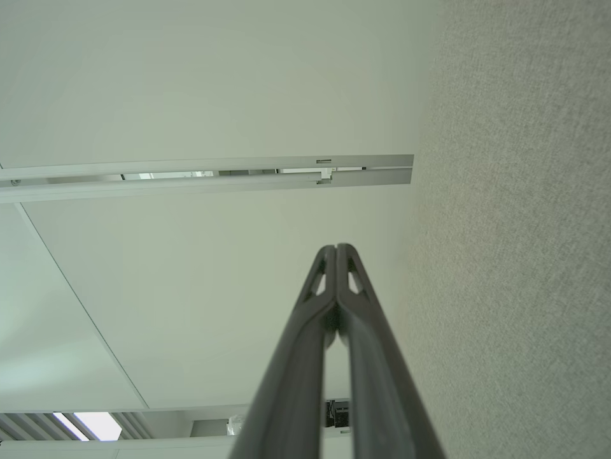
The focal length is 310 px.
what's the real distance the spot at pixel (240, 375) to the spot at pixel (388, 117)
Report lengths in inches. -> 40.8
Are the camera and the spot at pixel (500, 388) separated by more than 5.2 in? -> yep
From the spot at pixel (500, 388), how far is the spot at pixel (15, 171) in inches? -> 39.6
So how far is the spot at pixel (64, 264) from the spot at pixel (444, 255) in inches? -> 40.0
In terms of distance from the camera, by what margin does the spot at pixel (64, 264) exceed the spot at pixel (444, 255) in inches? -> 23.9
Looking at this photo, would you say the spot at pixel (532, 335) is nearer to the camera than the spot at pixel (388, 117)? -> yep
